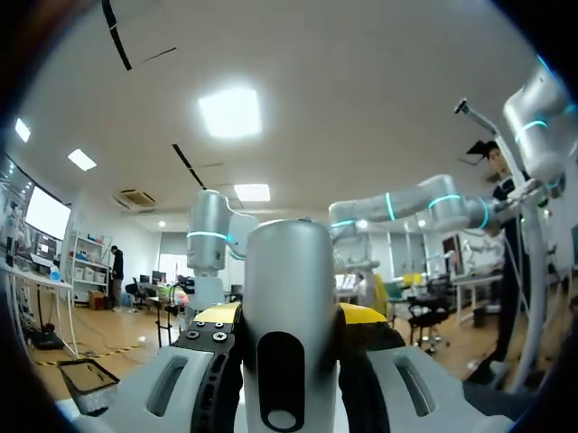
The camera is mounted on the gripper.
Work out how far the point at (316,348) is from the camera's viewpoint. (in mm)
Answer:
72 mm
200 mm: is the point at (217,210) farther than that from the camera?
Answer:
yes
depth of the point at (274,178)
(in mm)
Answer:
3048 mm
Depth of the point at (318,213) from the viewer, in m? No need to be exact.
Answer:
4.36 m
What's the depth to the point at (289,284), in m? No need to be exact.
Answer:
0.08 m
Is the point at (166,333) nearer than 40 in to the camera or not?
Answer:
no
